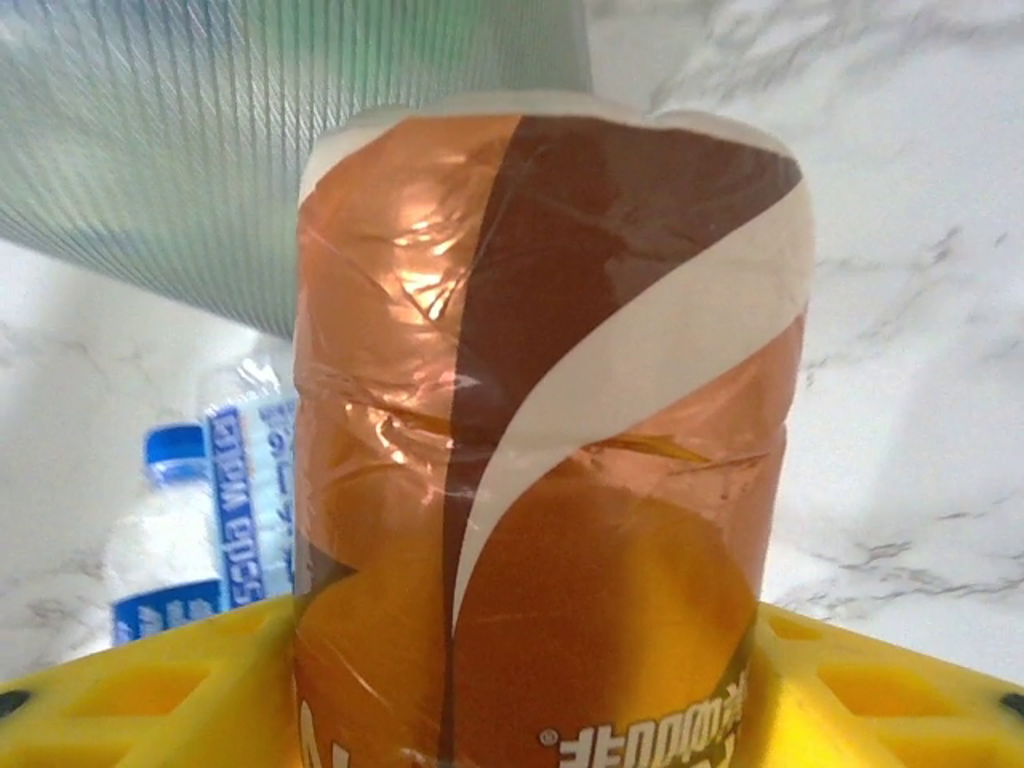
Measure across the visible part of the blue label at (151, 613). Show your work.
Real size ≈ 4.2 cm
Edge pixels: (114, 625), (219, 592)
Size in the image = √((219 - 114)² + (625 - 592)²) = 110 px
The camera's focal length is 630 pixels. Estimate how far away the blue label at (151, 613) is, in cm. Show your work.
Distance from the camera = focal length × real size / size in the image = 630 × 4.2 / 110 = 24.1 cm
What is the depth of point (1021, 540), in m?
0.217
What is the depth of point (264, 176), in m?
0.153
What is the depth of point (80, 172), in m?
0.133
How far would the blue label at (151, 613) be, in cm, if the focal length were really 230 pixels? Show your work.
Distance from the camera = focal length × real size / size in the image = 230 × 4.2 / 110 = 8.8 cm
